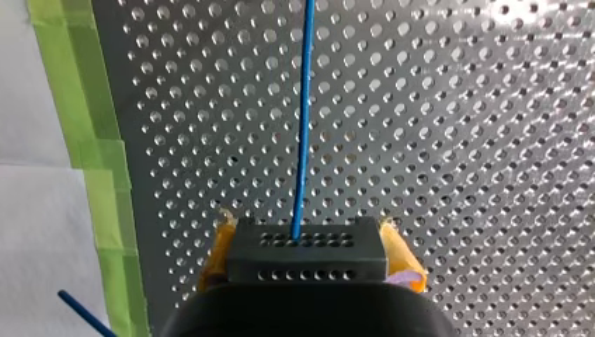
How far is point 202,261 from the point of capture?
0.403 metres

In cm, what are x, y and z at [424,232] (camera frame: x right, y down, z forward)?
(11.1, 4.6, 37.4)

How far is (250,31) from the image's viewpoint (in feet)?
1.054

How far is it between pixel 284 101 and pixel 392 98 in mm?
86

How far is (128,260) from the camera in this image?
1.329 ft

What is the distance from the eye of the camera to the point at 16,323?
1.506 feet

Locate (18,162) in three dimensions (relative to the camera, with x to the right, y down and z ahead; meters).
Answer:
(-0.249, -0.016, 0.376)

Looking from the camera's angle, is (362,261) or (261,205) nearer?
(362,261)

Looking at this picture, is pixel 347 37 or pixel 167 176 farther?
pixel 167 176

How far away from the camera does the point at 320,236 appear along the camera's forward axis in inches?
4.60

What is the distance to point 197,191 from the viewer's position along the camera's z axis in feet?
1.225

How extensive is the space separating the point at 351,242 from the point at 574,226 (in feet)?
1.112

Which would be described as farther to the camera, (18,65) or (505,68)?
(18,65)

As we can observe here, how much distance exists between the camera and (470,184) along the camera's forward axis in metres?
0.355

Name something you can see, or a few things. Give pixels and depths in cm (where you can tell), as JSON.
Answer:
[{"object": "perforated worktop", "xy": [463, 141], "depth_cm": 34.5}, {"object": "blue cable", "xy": [302, 127]}]

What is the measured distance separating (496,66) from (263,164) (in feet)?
0.650

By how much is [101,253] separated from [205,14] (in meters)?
0.243

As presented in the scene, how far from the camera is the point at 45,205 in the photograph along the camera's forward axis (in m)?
0.392
